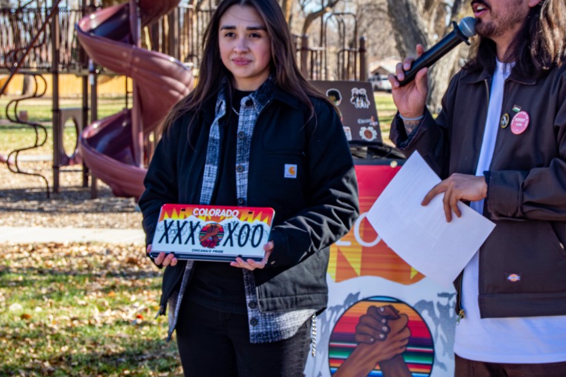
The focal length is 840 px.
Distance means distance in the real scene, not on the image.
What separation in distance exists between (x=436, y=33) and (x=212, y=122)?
3073cm

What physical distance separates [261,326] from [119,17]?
1098 cm

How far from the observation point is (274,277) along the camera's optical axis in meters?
2.75

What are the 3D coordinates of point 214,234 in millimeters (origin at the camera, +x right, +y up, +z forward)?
(-213, -144, 2640)

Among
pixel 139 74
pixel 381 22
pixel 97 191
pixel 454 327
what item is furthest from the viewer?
pixel 381 22

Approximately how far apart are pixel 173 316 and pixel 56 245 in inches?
291

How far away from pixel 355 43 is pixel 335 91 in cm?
960

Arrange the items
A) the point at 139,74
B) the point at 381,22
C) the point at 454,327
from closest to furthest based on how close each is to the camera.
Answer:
the point at 454,327 < the point at 139,74 < the point at 381,22

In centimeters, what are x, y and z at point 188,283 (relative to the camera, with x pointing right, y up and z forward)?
(-31, -31, 279)

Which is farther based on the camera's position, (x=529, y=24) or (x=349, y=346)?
(x=349, y=346)

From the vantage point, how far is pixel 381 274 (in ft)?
13.8

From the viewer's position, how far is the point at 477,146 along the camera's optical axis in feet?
8.74

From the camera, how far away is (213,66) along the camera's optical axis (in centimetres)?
301

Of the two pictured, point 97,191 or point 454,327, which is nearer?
point 454,327

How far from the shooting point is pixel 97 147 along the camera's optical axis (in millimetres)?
13194

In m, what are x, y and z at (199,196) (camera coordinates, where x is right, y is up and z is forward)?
(-0.28, -0.03, 2.83)

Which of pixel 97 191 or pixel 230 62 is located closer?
pixel 230 62

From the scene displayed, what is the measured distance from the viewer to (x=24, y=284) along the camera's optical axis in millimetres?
7966

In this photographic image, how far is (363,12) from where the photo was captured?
36823mm

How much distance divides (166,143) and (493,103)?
3.73 feet

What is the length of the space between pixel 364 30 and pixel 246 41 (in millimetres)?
41243

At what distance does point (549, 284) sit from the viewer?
2.45 meters

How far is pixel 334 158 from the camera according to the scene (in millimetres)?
2871
